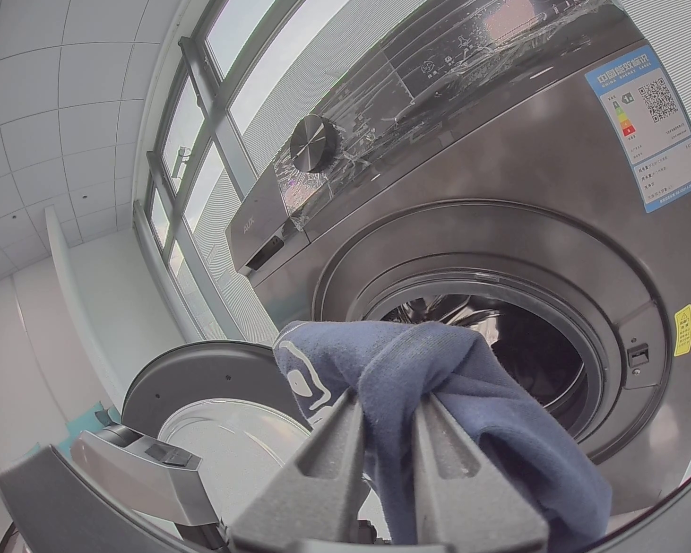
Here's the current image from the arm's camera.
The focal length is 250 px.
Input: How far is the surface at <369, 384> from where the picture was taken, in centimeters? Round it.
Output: Approximately 7 centimeters
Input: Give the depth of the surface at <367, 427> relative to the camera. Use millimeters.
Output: Approximately 73 millimeters
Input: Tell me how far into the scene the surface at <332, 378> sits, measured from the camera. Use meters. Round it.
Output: Approximately 0.09 meters
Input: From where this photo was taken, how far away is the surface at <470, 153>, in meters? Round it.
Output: Approximately 0.16 meters
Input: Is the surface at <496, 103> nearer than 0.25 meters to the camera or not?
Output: Yes
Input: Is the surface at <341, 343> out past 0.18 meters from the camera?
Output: No
